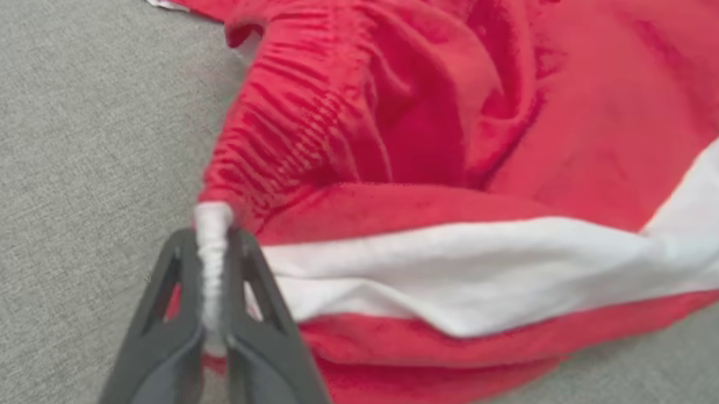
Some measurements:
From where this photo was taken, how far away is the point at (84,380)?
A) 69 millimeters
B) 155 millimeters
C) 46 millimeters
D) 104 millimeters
B
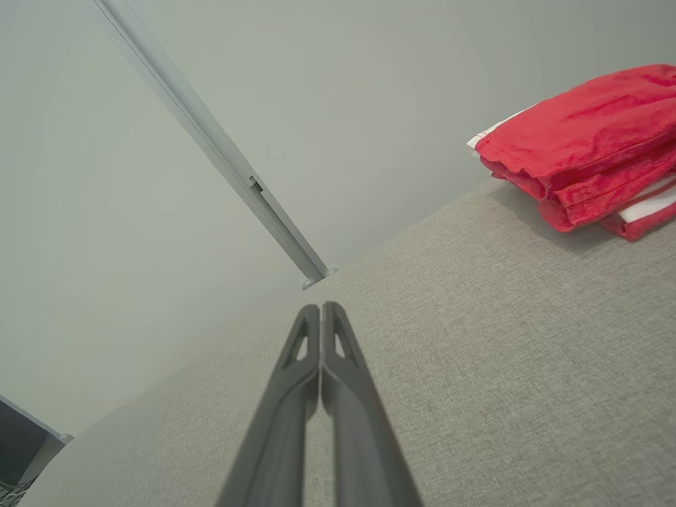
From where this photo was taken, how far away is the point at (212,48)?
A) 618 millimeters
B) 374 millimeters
A
